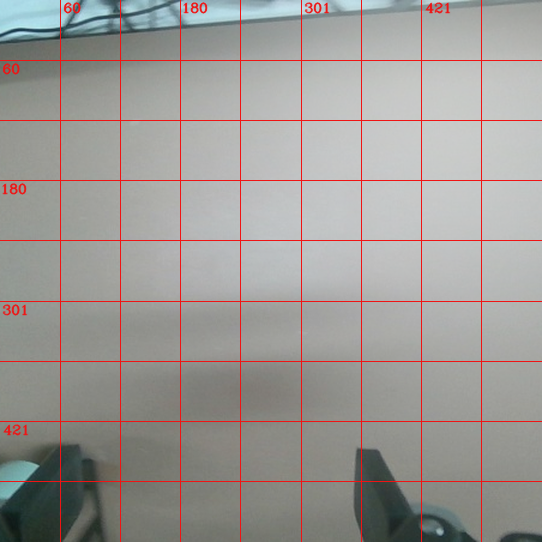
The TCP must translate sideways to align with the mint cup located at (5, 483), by 19.6 centimeters to the left.
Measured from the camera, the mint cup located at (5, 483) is 38.7 centimeters away.
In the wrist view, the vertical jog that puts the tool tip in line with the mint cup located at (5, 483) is 12.9 centimeters down.
